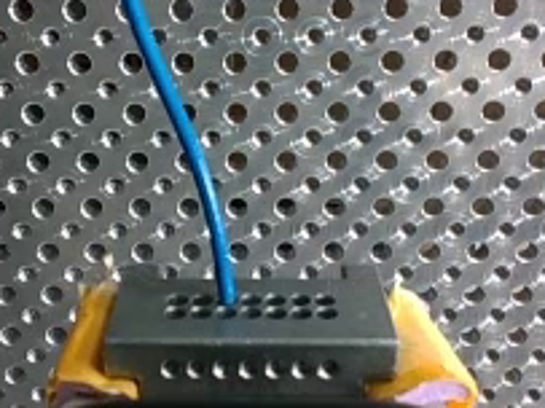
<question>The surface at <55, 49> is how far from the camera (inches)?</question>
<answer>12.1 in</answer>
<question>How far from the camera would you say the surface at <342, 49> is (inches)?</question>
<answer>12.2 in</answer>
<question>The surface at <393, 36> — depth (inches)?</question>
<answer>12.2 in</answer>
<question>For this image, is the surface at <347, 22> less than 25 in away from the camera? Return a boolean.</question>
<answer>True</answer>
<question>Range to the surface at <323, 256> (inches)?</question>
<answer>13.5 in</answer>
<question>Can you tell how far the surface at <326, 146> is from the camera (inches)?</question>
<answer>12.8 in</answer>
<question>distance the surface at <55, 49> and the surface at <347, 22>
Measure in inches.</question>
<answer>4.4 in</answer>
